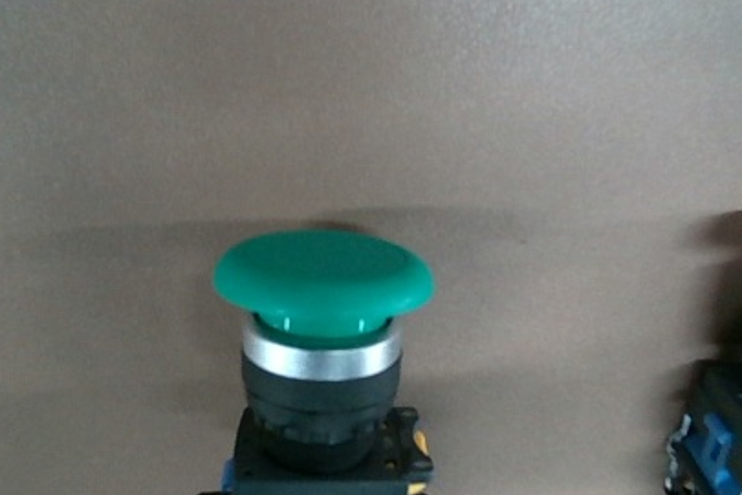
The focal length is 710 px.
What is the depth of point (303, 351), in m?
0.117
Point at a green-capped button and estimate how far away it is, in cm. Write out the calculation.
Position in the image: (314, 285)
Opposite edges: (216, 270), (427, 298)
Span in the image = √((427 − 216)² + (298 − 270)²) = 213 px
Physical span ≈ 3.7 cm
Distance = focal length × physical span / span in the image = 710 × 3.7 / 213 = 12.3 cm
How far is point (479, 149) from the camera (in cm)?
14.1
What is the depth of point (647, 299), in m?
0.155
